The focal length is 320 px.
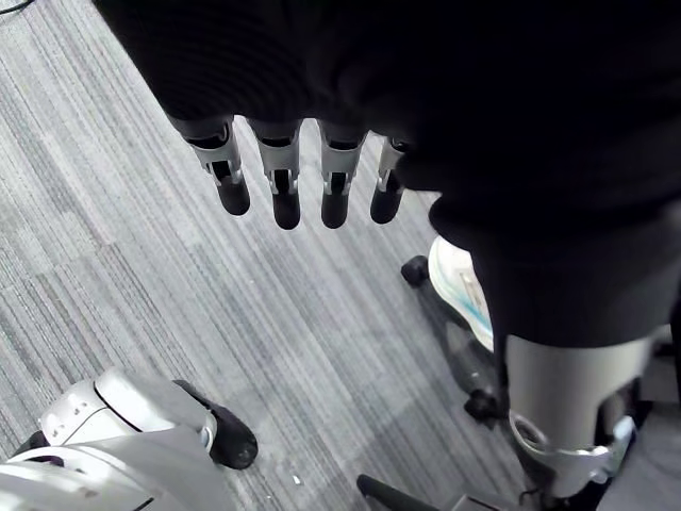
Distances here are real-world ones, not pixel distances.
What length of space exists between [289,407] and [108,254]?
0.391m

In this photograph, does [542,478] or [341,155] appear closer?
[542,478]

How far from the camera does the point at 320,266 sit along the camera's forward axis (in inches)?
24.68

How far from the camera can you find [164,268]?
21.21 inches

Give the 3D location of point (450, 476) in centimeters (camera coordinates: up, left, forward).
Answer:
(-41.4, -20.4, 63.2)

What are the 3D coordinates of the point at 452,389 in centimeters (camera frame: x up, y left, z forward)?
(-25.7, -22.1, 67.1)

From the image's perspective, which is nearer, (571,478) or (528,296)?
(528,296)

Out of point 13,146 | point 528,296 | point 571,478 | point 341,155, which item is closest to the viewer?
point 528,296

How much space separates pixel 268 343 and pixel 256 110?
537mm

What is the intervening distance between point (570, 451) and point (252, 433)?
0.537 metres

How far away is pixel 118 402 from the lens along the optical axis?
0.260 m

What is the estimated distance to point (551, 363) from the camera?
6.8 cm

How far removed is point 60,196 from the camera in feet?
1.674

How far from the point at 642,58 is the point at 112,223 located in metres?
0.647

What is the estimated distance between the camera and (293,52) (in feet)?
0.195

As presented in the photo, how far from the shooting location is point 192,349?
53.2 cm

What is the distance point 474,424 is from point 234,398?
484 millimetres

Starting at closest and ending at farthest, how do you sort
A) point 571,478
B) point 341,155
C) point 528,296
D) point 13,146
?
point 528,296, point 571,478, point 341,155, point 13,146

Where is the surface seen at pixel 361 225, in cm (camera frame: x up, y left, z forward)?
(8.6, -2.9, 67.4)

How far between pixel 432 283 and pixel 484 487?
0.422 metres

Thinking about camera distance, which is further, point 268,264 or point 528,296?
point 268,264

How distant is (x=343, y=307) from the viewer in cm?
62.7

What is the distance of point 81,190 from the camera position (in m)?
0.521
